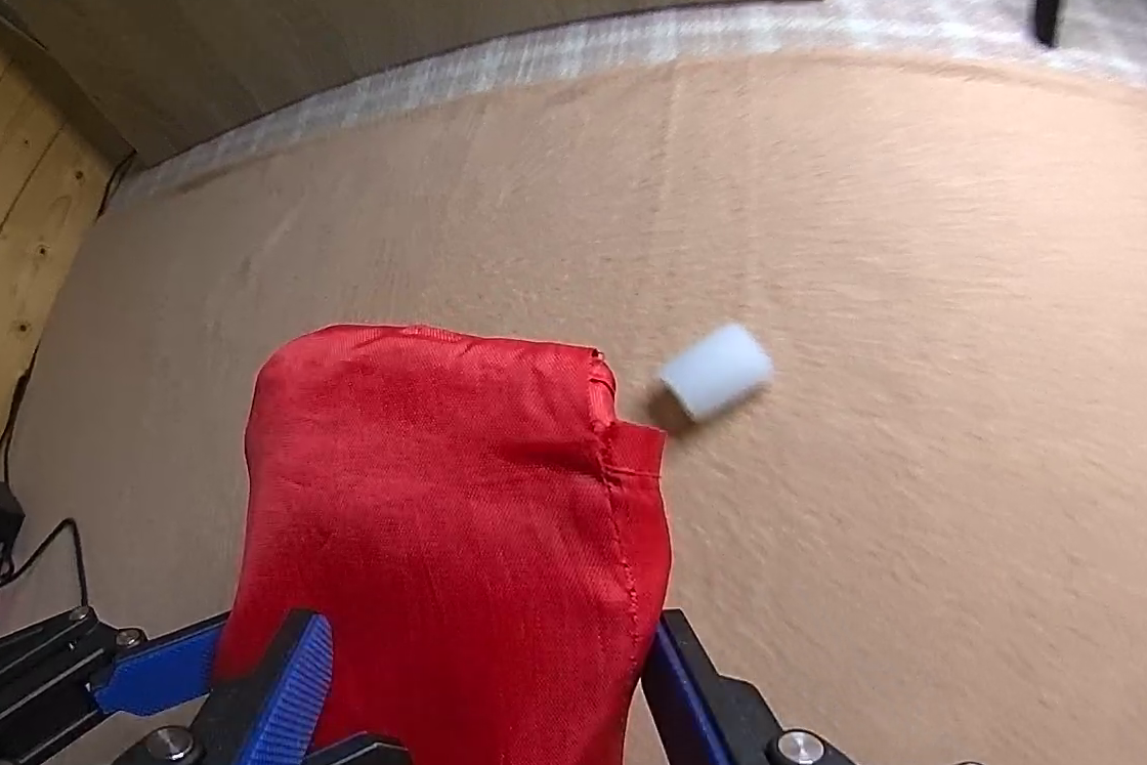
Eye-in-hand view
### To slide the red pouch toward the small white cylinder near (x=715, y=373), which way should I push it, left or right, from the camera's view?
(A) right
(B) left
(A)

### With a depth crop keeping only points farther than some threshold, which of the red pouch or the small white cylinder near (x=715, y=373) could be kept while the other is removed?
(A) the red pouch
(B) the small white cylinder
(B)

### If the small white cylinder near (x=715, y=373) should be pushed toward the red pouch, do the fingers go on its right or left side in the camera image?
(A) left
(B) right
(B)

